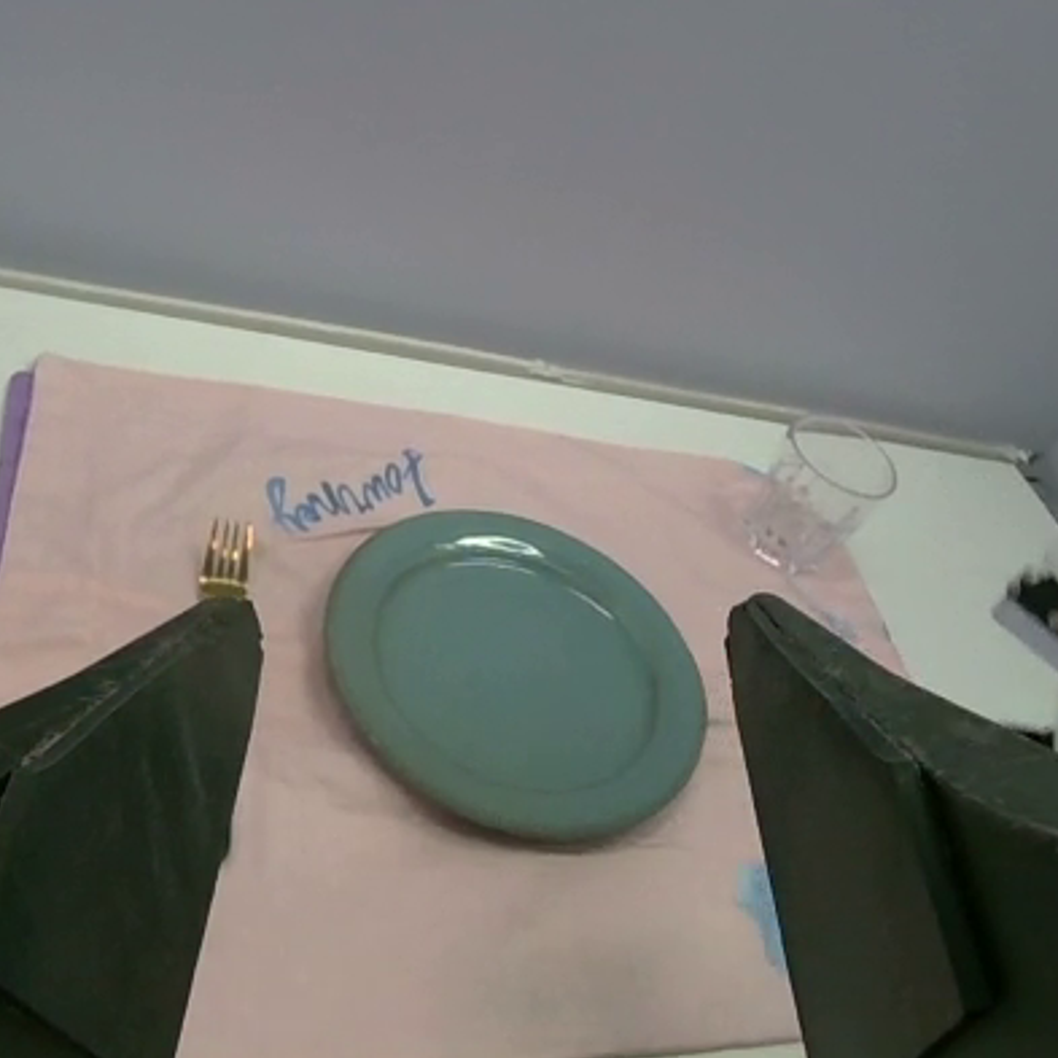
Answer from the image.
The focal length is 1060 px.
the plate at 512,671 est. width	21.5 centimetres
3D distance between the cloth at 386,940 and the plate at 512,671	16.7 centimetres
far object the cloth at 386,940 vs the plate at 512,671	the plate
